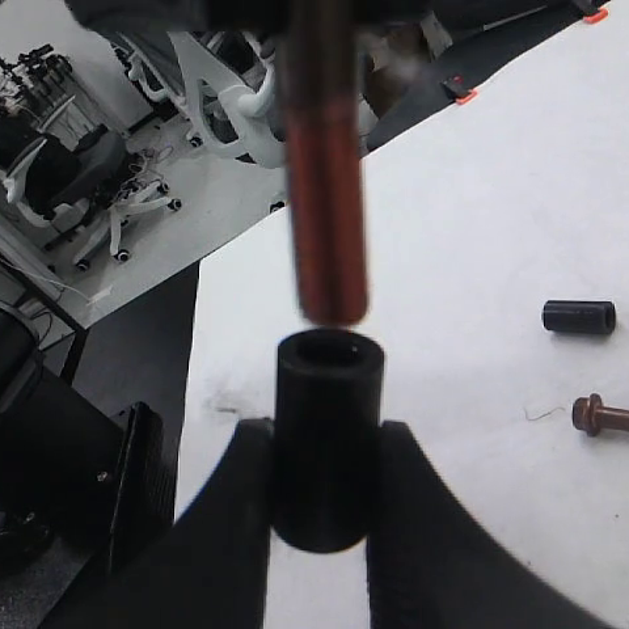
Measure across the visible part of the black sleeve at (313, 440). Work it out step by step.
Real span ≈ 1.8 cm
Endpoints: (272, 438), (378, 444)
Apparent span = √((378 - 272)² + (444 - 438)²) = 106 px
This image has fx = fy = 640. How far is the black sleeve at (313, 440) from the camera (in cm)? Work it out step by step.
Distance from the camera = focal length · real span / apparent span = 640 · 1.8 / 106 = 10.9 cm
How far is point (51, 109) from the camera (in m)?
2.714
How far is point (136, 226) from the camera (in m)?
2.524
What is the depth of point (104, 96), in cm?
312.9
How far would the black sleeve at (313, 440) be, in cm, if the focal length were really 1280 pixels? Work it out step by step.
Distance from the camera = focal length · real span / apparent span = 1280 · 1.8 / 106 = 21.7 cm
